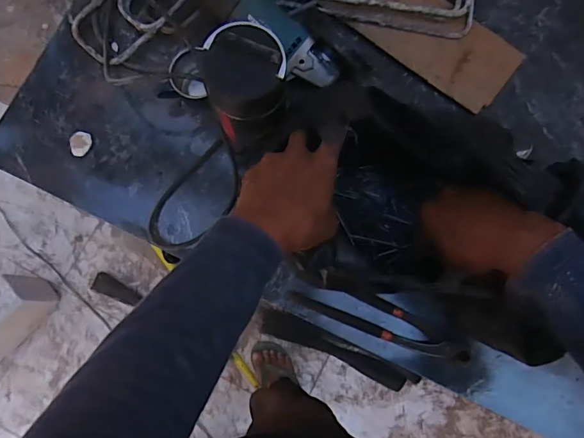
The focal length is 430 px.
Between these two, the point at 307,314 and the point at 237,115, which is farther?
the point at 307,314

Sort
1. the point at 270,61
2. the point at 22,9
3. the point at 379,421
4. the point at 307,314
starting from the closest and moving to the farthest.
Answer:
the point at 270,61 < the point at 307,314 < the point at 379,421 < the point at 22,9

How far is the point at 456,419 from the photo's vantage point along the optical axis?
50.02 inches

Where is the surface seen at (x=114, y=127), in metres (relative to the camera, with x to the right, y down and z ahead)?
(-0.235, -0.121, 0.581)

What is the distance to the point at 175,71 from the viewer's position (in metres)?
0.541

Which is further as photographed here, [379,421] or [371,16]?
[379,421]

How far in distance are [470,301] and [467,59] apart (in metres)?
0.331

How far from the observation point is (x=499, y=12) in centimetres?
62.0

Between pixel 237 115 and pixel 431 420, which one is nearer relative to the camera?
pixel 237 115

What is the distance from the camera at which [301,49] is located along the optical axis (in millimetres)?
526

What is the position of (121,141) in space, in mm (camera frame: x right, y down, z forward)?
(-224, -101, 576)

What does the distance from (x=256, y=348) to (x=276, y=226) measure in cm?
105.6

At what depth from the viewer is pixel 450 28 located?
0.590 metres

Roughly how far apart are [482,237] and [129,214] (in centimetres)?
42.0

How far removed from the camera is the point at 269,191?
33.1 cm

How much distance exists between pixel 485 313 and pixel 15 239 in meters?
1.373

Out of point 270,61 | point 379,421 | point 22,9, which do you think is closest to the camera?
point 270,61

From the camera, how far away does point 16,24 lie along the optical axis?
1461 millimetres

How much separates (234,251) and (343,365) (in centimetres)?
110.7

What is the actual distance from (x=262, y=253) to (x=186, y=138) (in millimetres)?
336

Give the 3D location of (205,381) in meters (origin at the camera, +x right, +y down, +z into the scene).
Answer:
(-0.054, 0.102, 0.275)

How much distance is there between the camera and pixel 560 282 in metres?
0.306

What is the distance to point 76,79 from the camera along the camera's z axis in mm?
589
